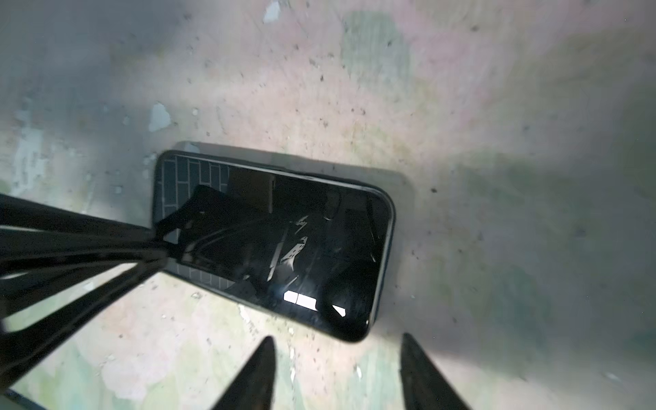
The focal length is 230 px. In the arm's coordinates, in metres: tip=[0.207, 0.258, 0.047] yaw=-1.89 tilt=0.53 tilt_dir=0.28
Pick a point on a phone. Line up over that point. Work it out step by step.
Phone: pixel (276, 236)
Spot straight below the gripper: (349, 313)
Error right in the picture ≈ -0.042 m
Error up in the picture ≈ 0.037 m
Picture right, in the arm's axes = (cos(yaw), sin(yaw)) = (cos(-1.89), sin(-1.89)) = (-0.314, -0.949)
Picture up, in the arm's axes = (-sin(yaw), cos(yaw)) = (0.949, -0.314)
Move = error right * picture right + error up * picture up = -0.042 * (-0.314, -0.949) + 0.037 * (0.949, -0.314) = (0.048, 0.028) m
Goal = tip + move = (0.207, 0.258) + (0.048, 0.028) = (0.255, 0.286) m
Distance to move = sqrt(0.048^2 + 0.028^2) = 0.056 m
Lined up to begin with (within 0.02 m)? 0.056 >= 0.02, so no
